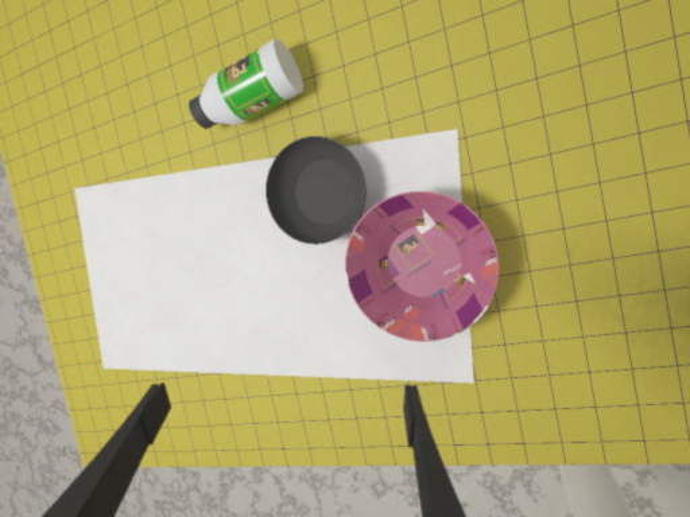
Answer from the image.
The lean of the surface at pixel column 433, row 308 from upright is 38 degrees.
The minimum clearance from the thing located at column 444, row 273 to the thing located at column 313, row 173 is 9 millimetres.
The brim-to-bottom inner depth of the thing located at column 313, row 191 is 27 millimetres.
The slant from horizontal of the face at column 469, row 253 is 52 degrees.
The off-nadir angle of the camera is 20 degrees.
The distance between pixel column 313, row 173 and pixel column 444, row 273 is 155 millimetres.
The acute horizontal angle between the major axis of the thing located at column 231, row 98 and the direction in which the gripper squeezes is 20 degrees.
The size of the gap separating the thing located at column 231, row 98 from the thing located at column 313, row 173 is 42 millimetres.
